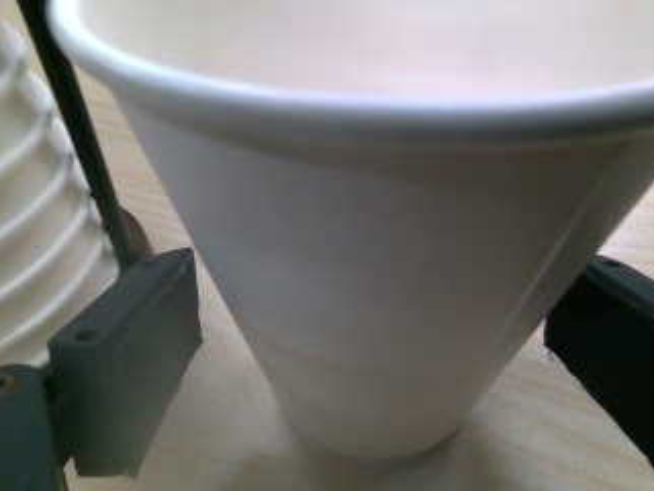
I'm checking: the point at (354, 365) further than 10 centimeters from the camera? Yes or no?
no
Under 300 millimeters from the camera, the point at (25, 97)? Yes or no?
yes
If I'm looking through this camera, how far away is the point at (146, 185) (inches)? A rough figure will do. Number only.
8
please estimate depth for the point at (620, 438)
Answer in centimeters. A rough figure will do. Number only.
12
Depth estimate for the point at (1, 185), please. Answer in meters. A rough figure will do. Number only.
0.10
